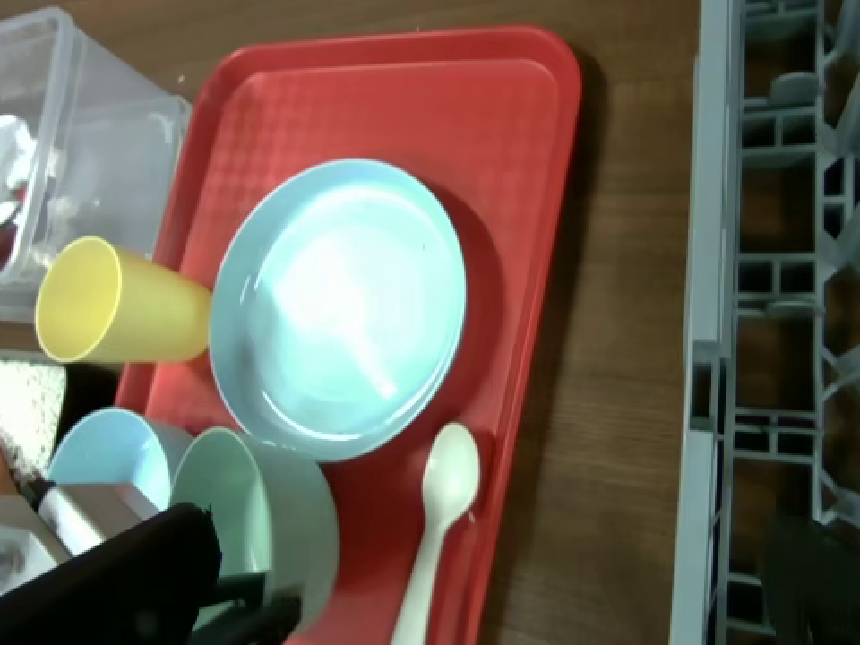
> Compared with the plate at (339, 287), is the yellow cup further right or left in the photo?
left
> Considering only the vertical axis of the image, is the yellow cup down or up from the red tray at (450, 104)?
down
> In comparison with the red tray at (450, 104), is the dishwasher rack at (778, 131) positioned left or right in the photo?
right
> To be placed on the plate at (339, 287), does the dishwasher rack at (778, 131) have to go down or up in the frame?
down
